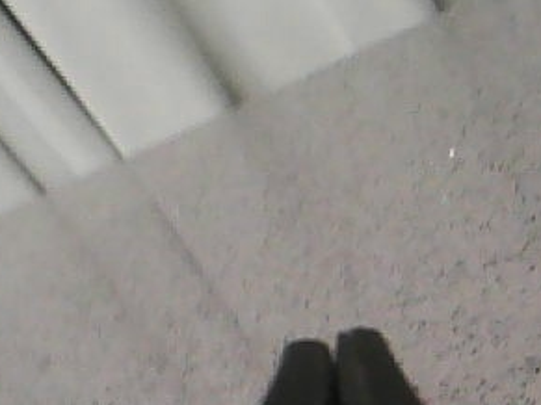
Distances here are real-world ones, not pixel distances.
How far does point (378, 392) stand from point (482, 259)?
0.884 feet

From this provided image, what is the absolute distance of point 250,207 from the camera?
50.6 cm

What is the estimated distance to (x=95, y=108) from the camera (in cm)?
67.5

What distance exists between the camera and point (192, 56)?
65.1cm

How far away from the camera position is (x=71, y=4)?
24.97 inches

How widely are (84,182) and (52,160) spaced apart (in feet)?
0.109

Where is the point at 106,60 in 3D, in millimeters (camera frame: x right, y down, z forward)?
(-116, -101, 654)

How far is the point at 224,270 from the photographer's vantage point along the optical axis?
18.26 inches

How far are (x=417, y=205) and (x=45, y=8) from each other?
13.53 inches

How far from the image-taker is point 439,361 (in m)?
0.321

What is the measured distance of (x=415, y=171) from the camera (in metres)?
0.441

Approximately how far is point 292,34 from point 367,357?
1.800 feet

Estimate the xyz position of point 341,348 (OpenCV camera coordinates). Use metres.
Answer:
(0.009, 0.017, 0.110)

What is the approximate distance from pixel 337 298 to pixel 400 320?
4.2cm

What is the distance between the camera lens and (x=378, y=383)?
98mm

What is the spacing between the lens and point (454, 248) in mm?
372

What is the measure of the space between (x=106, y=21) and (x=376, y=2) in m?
0.187

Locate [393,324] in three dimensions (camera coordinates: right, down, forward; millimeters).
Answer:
(48, 47, 352)
